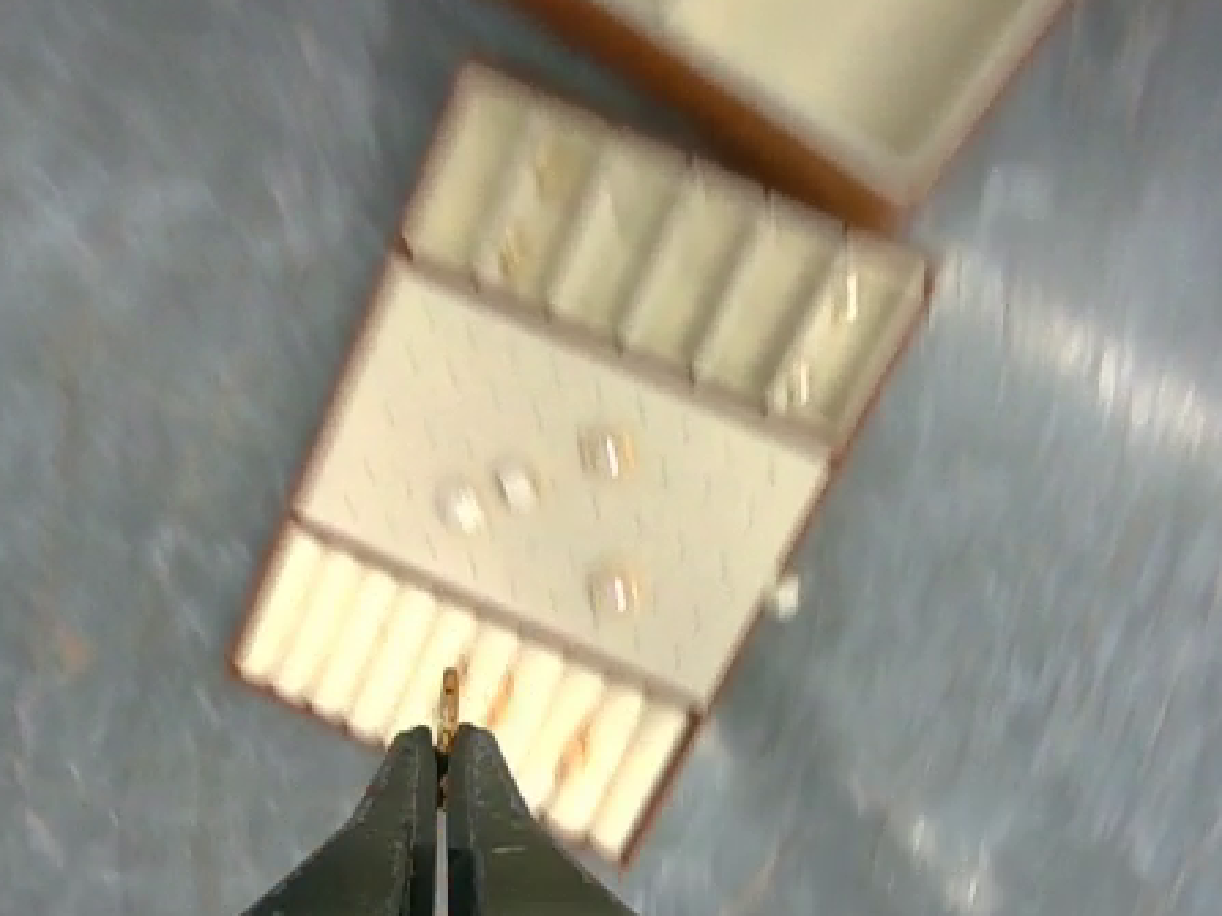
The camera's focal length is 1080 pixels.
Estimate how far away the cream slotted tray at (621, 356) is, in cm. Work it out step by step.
Actual span ≈ 15.0 cm
Opposite edges: (345, 375), (782, 564)
Span in pixels = √((782 − 345)² + (564 − 375)²) = 476 px
Depth = focal length × actual span ÷ span in pixels = 1080 × 15.0 ÷ 476 = 34.0 cm
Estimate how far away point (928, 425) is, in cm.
34.1
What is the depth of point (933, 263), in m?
0.332
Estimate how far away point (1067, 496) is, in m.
0.339
